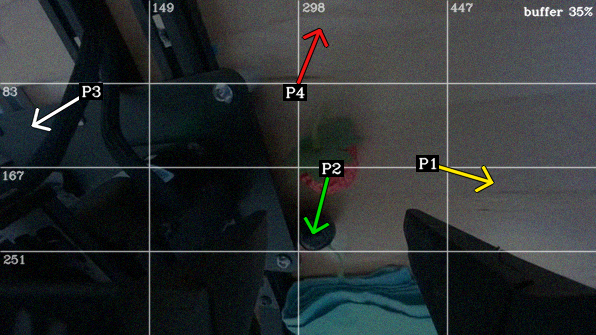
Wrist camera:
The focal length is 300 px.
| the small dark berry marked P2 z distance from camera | 18.1 centimetres. |
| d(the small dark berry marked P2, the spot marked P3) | 18.2 centimetres. |
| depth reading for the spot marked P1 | 15.1 centimetres. |
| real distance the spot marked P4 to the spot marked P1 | 11.3 centimetres. |
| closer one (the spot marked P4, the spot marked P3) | The spot marked P4. |
